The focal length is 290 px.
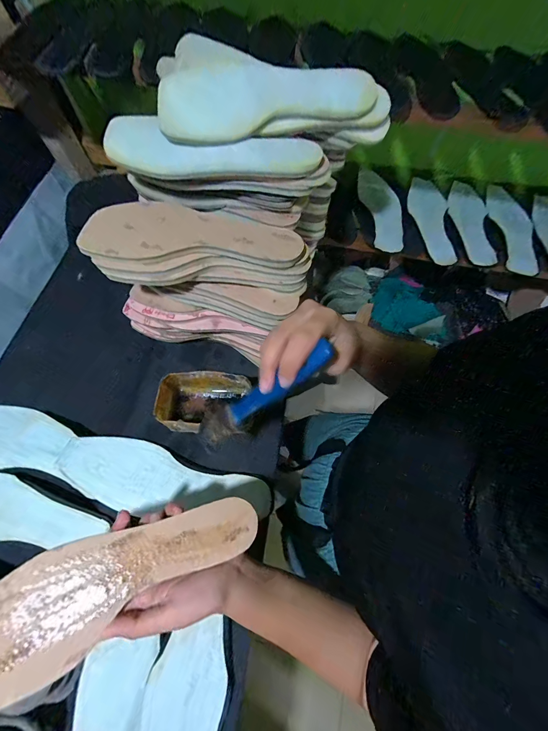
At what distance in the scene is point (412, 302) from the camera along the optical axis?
840 millimetres

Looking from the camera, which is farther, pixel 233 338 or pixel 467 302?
pixel 467 302

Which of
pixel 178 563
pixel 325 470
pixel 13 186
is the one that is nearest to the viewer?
pixel 178 563

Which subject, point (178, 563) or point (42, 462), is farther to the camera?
point (42, 462)

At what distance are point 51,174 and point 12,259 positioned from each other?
0.784ft

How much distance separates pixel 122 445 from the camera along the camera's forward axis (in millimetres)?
408

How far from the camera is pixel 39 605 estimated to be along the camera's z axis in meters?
0.224

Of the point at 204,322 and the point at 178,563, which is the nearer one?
the point at 178,563

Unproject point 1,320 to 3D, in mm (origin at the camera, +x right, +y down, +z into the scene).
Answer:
(-585, -97, 623)

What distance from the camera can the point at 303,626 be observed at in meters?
0.285

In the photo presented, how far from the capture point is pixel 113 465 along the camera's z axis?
1.296 feet

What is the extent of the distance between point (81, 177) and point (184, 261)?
23.76 inches

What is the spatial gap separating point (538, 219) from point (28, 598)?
1030 millimetres

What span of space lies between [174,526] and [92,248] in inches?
11.65

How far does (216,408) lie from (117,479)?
159 mm

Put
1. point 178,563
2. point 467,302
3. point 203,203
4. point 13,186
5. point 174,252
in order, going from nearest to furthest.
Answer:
1. point 178,563
2. point 174,252
3. point 203,203
4. point 13,186
5. point 467,302

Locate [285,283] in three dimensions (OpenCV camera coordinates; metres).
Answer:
(0.014, -0.099, 0.349)

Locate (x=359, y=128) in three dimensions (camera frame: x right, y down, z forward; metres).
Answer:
(0.103, -0.284, 0.348)

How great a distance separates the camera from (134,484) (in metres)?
0.385

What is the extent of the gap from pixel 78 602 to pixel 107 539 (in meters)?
0.044

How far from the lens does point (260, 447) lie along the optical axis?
42.2cm

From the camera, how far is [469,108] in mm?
409

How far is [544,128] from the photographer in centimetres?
45.1
